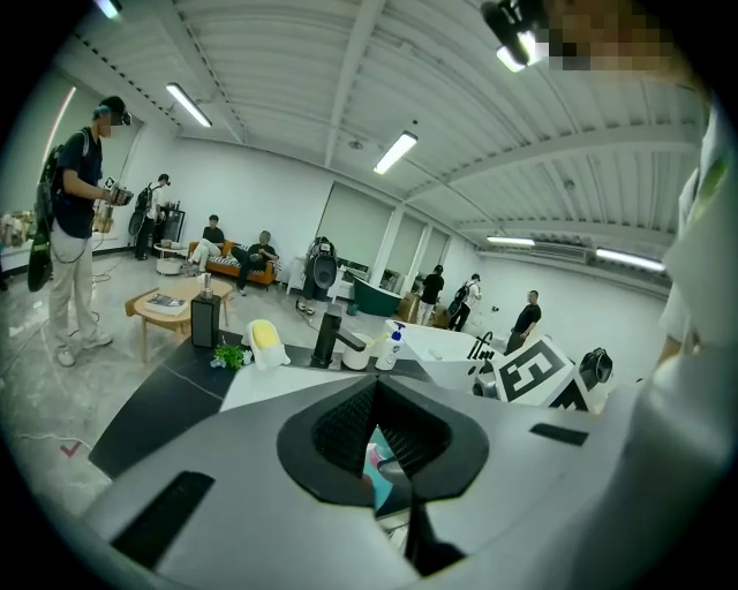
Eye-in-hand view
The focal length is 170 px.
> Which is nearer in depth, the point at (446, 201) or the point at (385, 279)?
the point at (446, 201)
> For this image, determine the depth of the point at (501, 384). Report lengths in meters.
around 0.13 meters
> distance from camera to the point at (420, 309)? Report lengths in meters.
around 3.53 meters
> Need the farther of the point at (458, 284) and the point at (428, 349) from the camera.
the point at (458, 284)
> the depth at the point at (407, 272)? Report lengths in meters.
around 4.24 meters
